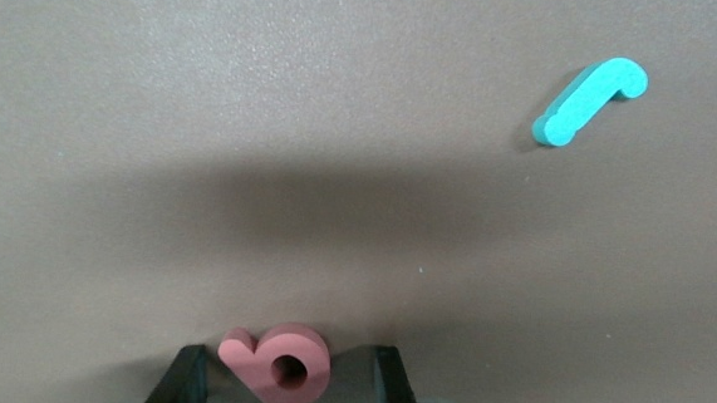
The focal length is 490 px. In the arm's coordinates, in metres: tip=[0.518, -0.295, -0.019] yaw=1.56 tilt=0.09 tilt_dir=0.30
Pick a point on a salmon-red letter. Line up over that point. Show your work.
Salmon-red letter: pixel (278, 365)
Spot straight below the gripper: (288, 371)
Gap right in the image ~ -0.002 m
Gap up in the image ~ 0.010 m
Image right, in the arm's axes = (cos(yaw), sin(yaw)) = (cos(1.56), sin(1.56)) = (0.011, 1.000)
Image up, in the arm's axes = (-sin(yaw), cos(yaw)) = (-1.000, 0.011)
Move = gap right * image right + gap up * image up = -0.002 * (0.011, 1.000) + 0.010 * (-1.000, 0.011) = (-0.010, -0.002) m
Target = tip + move = (0.518, -0.295) + (-0.010, -0.002) = (0.508, -0.297) m
Length of the move = sqrt((-0.010)**2 + (-0.002)**2) = 0.010 m
Lined up already (within 0.02 m)? 0.010 < 0.02, so yes
